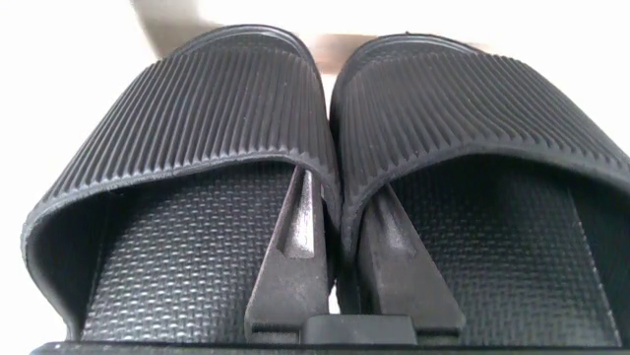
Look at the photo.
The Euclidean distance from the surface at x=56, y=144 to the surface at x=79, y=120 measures 7 cm.
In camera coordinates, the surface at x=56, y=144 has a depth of 35 cm.
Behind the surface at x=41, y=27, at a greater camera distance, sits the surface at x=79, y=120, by 9 cm.
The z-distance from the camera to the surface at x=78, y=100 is 29 cm.
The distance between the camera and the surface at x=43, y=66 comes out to 25 cm.
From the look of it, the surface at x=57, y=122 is 32 cm from the camera.
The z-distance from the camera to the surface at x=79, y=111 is 30 cm.
